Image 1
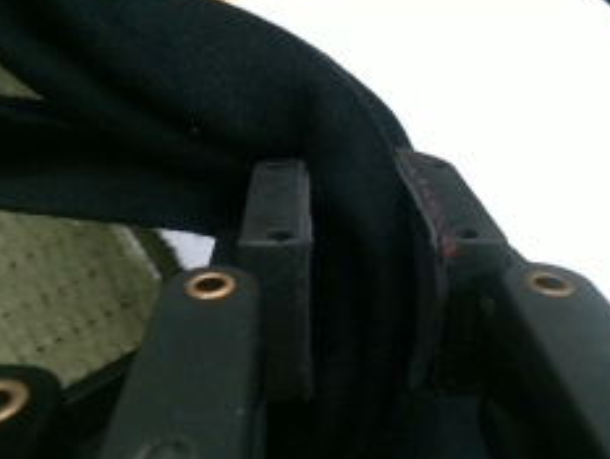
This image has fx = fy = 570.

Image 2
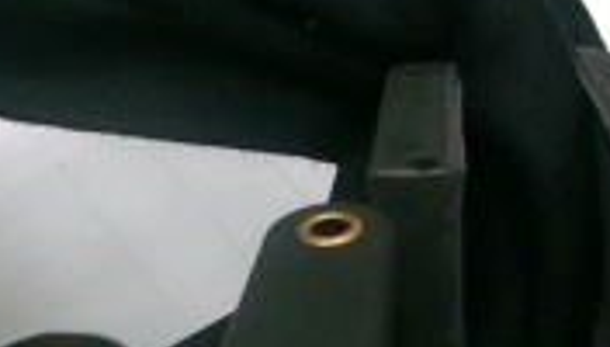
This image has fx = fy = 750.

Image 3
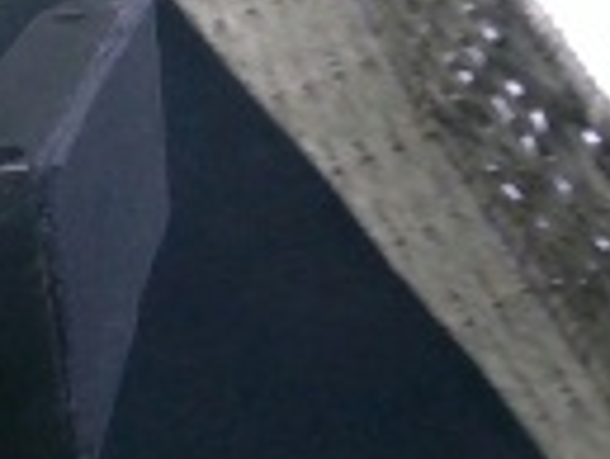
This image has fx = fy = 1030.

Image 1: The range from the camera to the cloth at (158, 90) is 10.7 centimetres.
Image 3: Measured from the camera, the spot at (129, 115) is 9.9 centimetres away.
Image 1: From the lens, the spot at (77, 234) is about 29.7 centimetres away.
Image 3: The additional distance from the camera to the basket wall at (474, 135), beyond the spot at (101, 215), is 14.4 centimetres.
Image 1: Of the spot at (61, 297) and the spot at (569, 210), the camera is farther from the spot at (569, 210).
